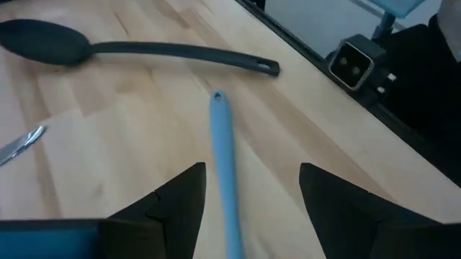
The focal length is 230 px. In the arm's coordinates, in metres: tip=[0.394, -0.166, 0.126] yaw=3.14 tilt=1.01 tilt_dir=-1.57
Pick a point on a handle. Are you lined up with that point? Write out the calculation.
Handle: pixel (221, 147)
Spot straight below the gripper: (246, 233)
Error right in the picture: about -0.023 m
Error up in the picture: about 0.079 m
Picture right, in the arm's axes = (cos(yaw), sin(yaw)) = (cos(3.14), sin(3.14)) = (-1.000, 0.002)
Picture up, in the arm's axes = (-sin(yaw), cos(yaw)) = (-0.002, -1.000)
Move = error right * picture right + error up * picture up = -0.023 * (-1.000, 0.002) + 0.079 * (-0.002, -1.000) = (0.023, -0.079) m
New position = tip + move = (0.394, -0.166) + (0.023, -0.079) = (0.417, -0.245) m
Distance to move = sqrt(0.023^2 + (-0.079)^2) = 0.082 m
Lined up (within 0.02 m)? 0.082 >= 0.02, so no
